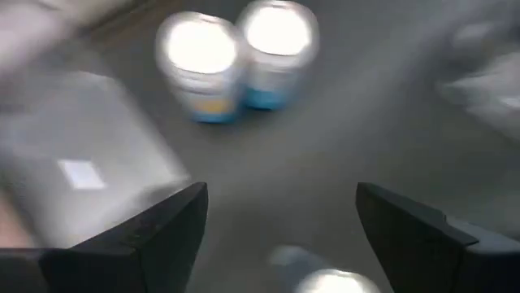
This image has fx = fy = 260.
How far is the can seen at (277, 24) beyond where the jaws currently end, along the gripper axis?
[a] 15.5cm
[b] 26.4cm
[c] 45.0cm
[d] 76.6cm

a

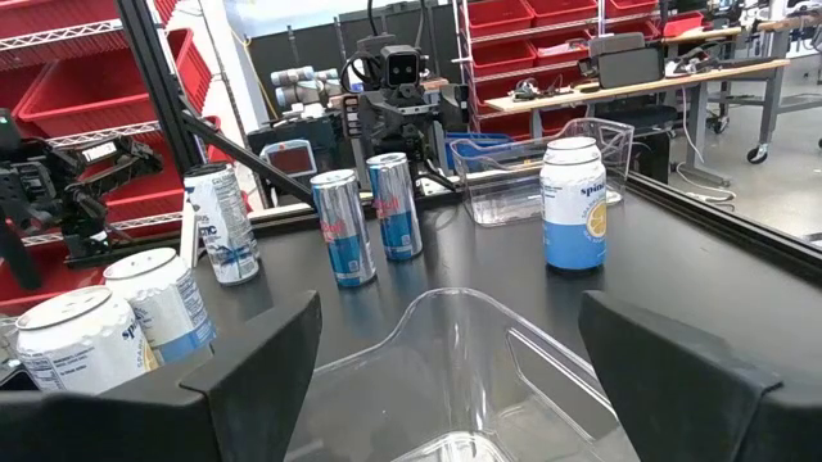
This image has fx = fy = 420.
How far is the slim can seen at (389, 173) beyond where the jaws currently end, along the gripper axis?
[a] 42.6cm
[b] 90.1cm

a

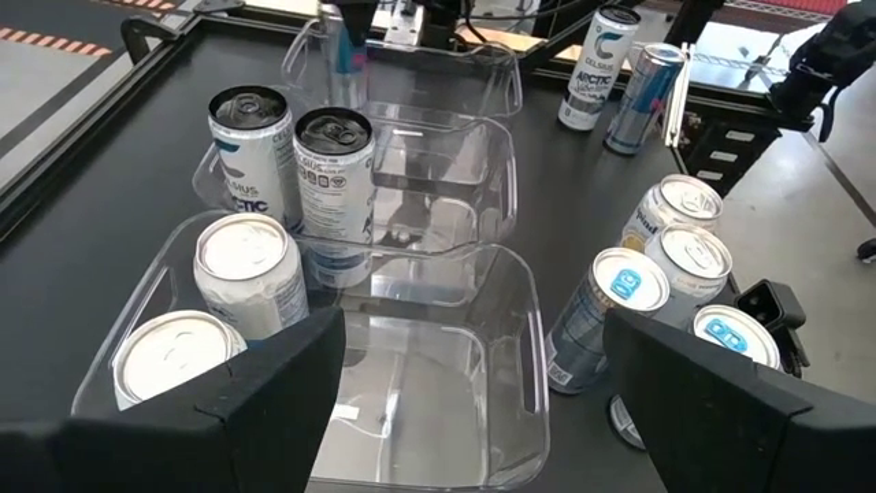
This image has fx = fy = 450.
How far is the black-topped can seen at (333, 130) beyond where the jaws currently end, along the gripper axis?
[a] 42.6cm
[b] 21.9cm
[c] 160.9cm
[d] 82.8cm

b

